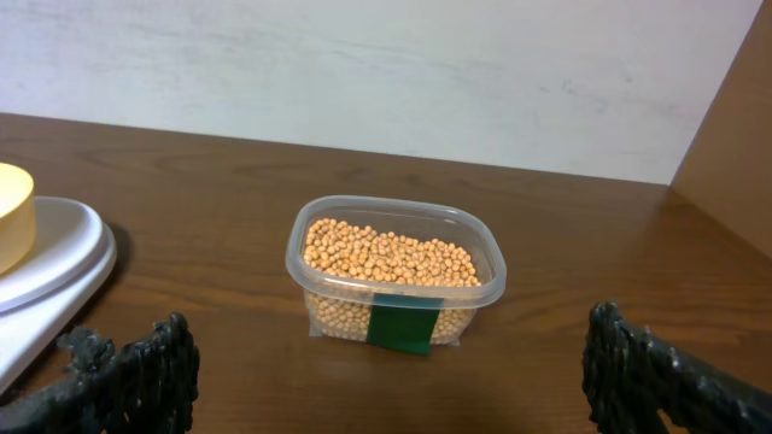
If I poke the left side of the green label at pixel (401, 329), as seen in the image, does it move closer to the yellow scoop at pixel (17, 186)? No.
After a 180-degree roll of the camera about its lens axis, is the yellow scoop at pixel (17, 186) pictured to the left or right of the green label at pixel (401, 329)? Right.
